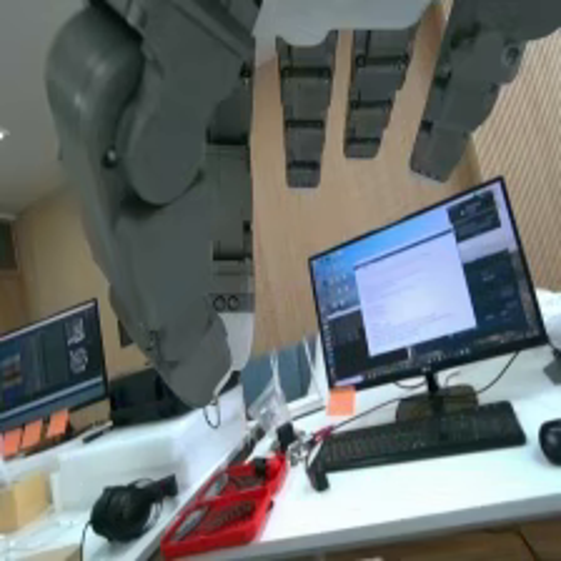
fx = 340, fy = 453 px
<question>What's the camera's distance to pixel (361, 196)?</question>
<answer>Its depth is about 2.63 m.</answer>
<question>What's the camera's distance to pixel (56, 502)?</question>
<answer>Its depth is about 1.10 m.</answer>
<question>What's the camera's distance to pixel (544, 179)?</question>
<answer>Its depth is about 2.08 m.</answer>
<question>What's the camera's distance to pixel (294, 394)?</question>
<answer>Its depth is about 2.39 m.</answer>
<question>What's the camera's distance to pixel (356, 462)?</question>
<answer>Its depth is about 0.75 m.</answer>
